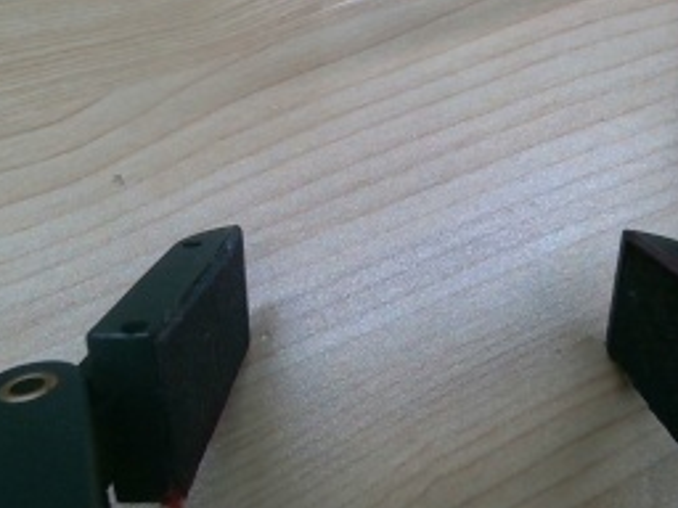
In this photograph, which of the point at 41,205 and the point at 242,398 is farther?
the point at 41,205

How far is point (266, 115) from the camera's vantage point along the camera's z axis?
13.3cm

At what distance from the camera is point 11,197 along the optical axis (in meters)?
0.13

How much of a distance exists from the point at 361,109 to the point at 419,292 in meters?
0.05

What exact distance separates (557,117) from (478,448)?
7.7 centimetres

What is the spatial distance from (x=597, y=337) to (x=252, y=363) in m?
0.06

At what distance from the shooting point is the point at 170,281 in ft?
0.24

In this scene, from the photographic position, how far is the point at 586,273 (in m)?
0.11

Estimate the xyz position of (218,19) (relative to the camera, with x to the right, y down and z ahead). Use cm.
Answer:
(-3.1, -6.1, 14.8)

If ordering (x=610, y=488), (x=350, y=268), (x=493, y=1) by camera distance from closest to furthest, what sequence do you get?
(x=610, y=488) → (x=350, y=268) → (x=493, y=1)

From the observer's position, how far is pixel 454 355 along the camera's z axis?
0.10m

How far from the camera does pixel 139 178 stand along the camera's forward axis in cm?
12.6

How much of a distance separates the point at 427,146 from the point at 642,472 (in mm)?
76

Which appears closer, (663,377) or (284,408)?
(663,377)

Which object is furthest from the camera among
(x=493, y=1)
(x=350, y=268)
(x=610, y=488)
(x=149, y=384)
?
(x=493, y=1)

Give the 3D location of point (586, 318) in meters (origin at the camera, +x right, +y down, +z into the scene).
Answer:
(0.047, 0.012, 0.106)

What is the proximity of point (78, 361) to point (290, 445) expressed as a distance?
1.68 inches

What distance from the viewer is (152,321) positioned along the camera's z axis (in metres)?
0.07

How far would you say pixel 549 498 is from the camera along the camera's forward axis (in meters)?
0.09

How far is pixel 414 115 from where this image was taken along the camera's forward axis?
13.1 centimetres

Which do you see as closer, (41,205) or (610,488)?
(610,488)

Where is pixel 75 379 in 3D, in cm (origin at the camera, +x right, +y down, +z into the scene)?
(-2.8, 1.3, 6.3)

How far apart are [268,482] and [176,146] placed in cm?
7.5
